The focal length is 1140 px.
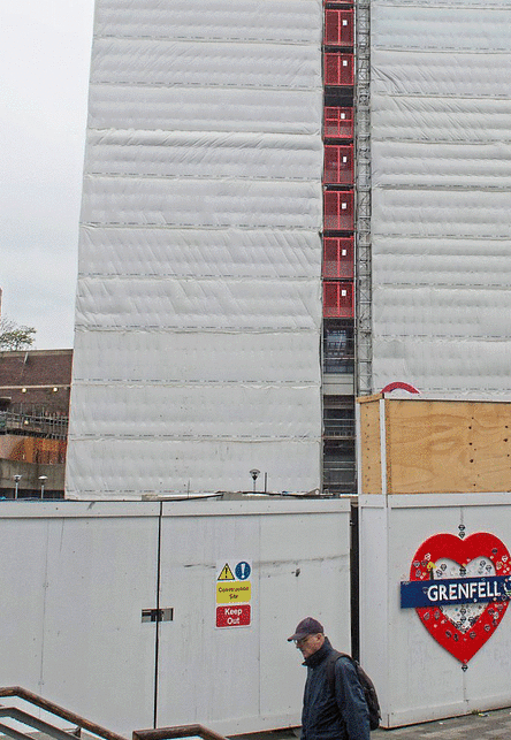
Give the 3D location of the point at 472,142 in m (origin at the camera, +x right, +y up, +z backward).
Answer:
(6.87, 7.19, -35.32)

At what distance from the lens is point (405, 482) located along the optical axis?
12.6 metres

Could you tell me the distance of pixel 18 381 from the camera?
71.0m

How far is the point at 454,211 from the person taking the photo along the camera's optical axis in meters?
35.1

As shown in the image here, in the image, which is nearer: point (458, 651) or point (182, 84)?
point (458, 651)

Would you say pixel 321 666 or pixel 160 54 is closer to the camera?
pixel 321 666

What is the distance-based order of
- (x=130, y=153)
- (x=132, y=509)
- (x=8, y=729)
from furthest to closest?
(x=130, y=153)
(x=132, y=509)
(x=8, y=729)

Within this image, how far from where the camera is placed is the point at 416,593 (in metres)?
12.4

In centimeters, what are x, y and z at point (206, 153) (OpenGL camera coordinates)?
(-153, 666, -3499)

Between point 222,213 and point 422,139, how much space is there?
675 cm

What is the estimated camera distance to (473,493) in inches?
514

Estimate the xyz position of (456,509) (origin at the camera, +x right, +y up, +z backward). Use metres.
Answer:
(2.22, -1.52, -12.79)

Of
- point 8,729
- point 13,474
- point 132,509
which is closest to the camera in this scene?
point 8,729

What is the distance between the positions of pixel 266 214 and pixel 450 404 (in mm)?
22576

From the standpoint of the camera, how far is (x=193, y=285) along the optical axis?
3463 cm

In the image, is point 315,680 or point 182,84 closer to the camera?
point 315,680

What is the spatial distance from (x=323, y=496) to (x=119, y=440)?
21.5m

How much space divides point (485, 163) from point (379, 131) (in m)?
3.53

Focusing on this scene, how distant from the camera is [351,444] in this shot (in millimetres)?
37592

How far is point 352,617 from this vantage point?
41.9 ft

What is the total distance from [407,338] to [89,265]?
32.4 ft

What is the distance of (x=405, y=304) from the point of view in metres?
35.0

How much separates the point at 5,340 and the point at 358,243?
37144 mm
